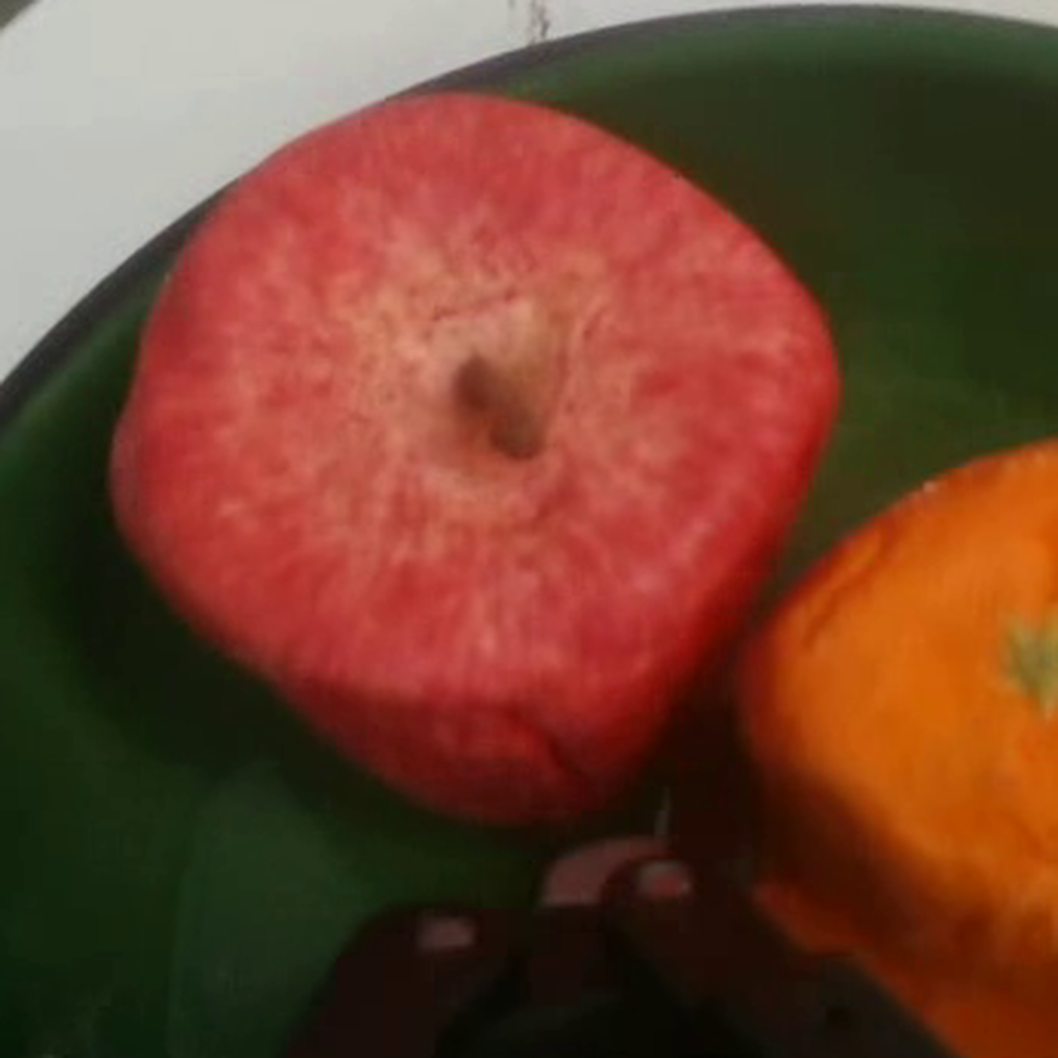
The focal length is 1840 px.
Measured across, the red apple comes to 6.6 cm.
